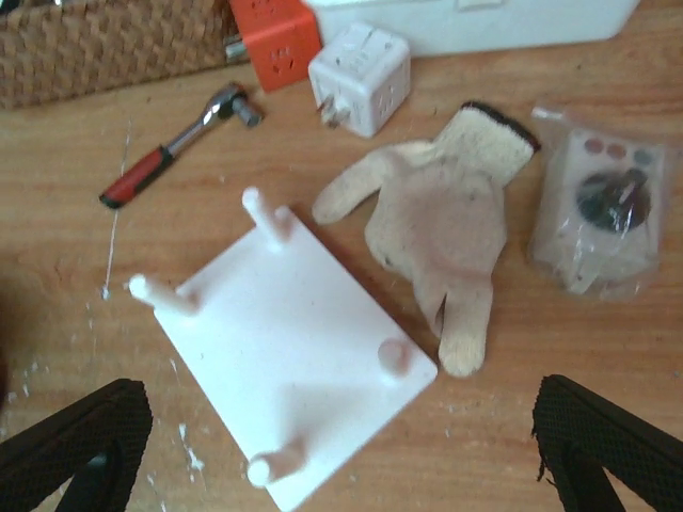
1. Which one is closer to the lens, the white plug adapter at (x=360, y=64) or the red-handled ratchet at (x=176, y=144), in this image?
The white plug adapter
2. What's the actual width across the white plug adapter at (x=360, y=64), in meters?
Approximately 0.082 meters
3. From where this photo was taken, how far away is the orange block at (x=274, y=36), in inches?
Approximately 12.7 inches
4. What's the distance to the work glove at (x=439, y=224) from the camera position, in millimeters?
Approximately 272 millimeters
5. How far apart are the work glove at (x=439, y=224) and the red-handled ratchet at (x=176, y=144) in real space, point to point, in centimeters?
Approximately 22.5 centimeters
